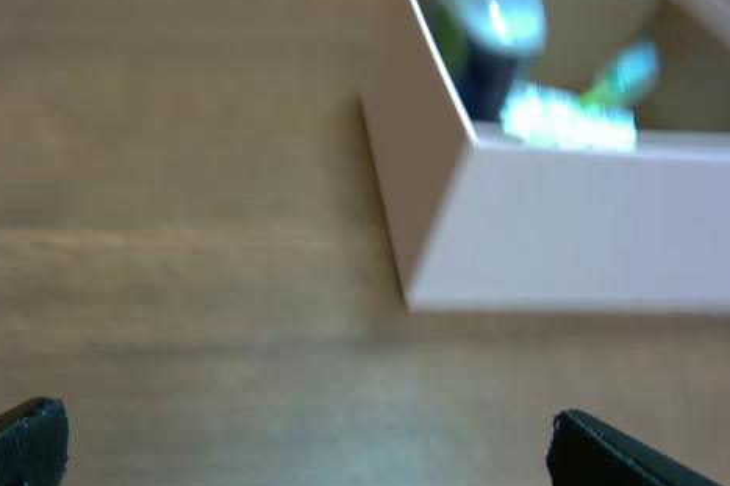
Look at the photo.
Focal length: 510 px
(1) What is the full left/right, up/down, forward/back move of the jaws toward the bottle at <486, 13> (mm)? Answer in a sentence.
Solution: To bring the fingertips to the bottle at <486, 13>, the gripper must move 85 millimeters right, 68 millimeters up and 190 millimeters forward.
